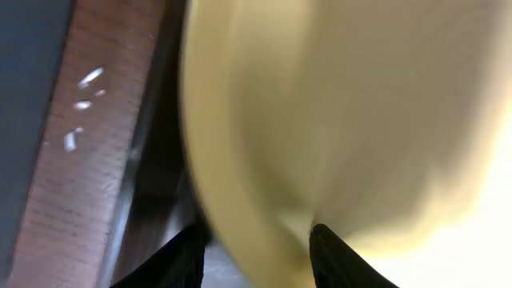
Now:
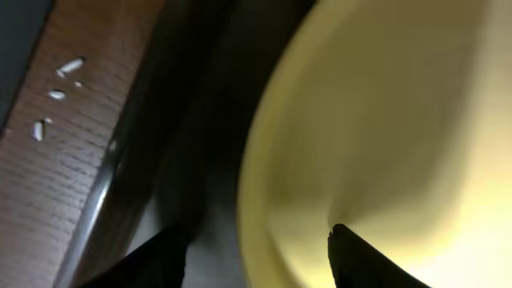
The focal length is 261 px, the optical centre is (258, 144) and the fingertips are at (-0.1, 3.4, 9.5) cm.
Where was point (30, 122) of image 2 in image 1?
[63, 134]
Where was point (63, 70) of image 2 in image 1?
[87, 80]
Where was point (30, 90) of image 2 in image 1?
[60, 103]
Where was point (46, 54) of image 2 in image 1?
[69, 67]
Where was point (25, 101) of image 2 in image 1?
[56, 114]
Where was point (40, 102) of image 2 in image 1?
[70, 113]
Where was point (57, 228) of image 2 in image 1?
[95, 231]
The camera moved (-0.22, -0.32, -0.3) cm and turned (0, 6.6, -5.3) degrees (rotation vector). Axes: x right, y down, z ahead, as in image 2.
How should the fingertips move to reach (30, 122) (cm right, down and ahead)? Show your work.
Same point in image 1: (63, 134)
Lens distortion: small, but the parallax is too slight for a reliable depth
Estimated depth ≈ 8.1 cm
Right of the camera ≈ -7.2 cm
Down from the camera ≈ -0.7 cm
From the fingertips = (right, down, depth) - fingertips = (-7.2, -0.7, 8.1) - (-0.1, 3.4, 9.5) = (-7.1, -4.1, -1.4) cm
If I closed now, would that point be between the fingertips? no
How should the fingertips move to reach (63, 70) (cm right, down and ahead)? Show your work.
Same point in image 1: (87, 80)
Lens distortion: small
Without the rotation = (87, 80) rotated by (0, -6.6, 5.3) degrees = (48, 56)
Parallax in x = 48 - 63 = -15 px
Pixels from centre = 48 - 258 = -210 px
Depth = (focal length * move right - pixels from centre * move ahead) / parallax = (261 * (-0.22) - (-210) * (-0.3)) / (-15) = (-57.42 - 63) / (-15) = -120.42 / (-15) = 8.0 cm
Right of the camera = (x - centre x) * depth / focal length = (63 - 258) * 8.0 / 261 = -6.0 cm
Down from the camera = (y - centre y) * depth / focal length = (70 - 144) * 8.0 / 261 = -2.3 cm
From the fingertips = (right, down, depth) - fingertips = (-6.0, -2.3, 8.0) - (-0.1, 3.4, 9.5) = (-5.9, -5.7, -1.5) cm
If I closed now, would that point be between the fingertips? no
